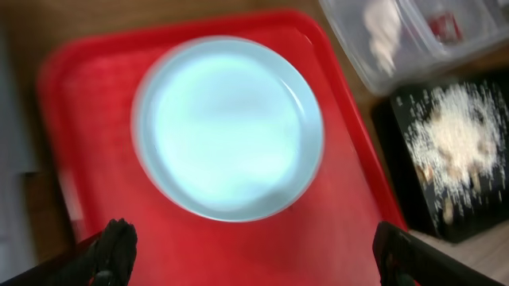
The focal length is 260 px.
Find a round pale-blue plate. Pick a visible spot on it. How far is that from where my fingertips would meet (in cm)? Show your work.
Where the fingertips would meet: pixel (252, 235), depth ~ 9.5 cm
Round pale-blue plate: pixel (231, 126), depth ~ 27.0 cm
Forward = object depth - fingertip depth = 27.0 - 9.5 = 17.5 cm
Right of the fingertips ~ -2.4 cm
Down from the fingertips ~ -5.2 cm
Distance = sqrt(forward**2 + right**2 + down**2) = sqrt(17.5**2 + (-2.4)**2 + (-5.2)**2) = 18.4 cm
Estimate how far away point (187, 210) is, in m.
0.244
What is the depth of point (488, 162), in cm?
35.7
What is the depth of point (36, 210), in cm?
21.3
